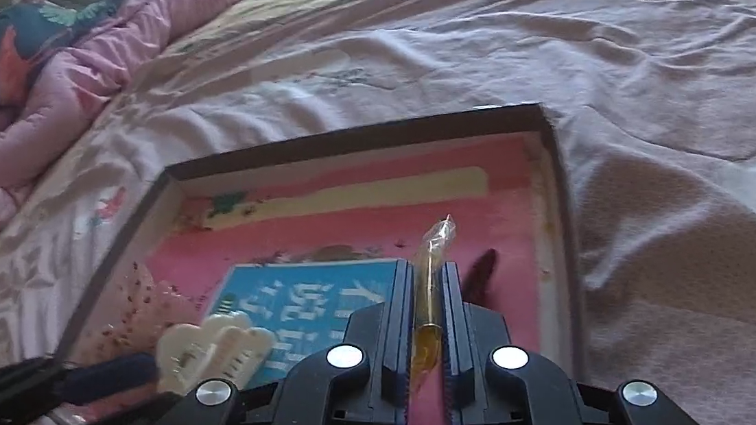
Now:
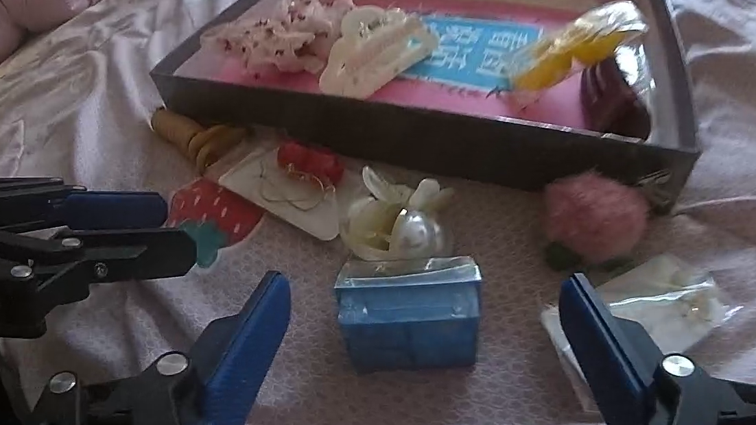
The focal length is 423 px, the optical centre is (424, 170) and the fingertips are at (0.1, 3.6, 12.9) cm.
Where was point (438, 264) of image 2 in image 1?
out of view
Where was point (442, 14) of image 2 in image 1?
[290, 258]
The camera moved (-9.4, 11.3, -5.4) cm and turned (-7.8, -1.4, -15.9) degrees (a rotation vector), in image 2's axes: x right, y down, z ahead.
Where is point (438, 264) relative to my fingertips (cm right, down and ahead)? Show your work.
Match in image 1: out of view, so can't triangulate
Estimated depth ≈ 12.8 cm
Right of the camera = (x − centre x) × depth ÷ focal length = (438 − 424) × 12.8 ÷ 423 = 0.4 cm
Down from the camera = (y − centre y) × depth ÷ focal length = (264 − 170) × 12.8 ÷ 423 = 2.8 cm
Offset = (right, down, depth) − fingertips = (0.4, 2.8, 12.8) − (0.1, 3.6, 12.9) = (0.3, -0.8, -0.1) cm
Is that point where the fingertips would close? yes
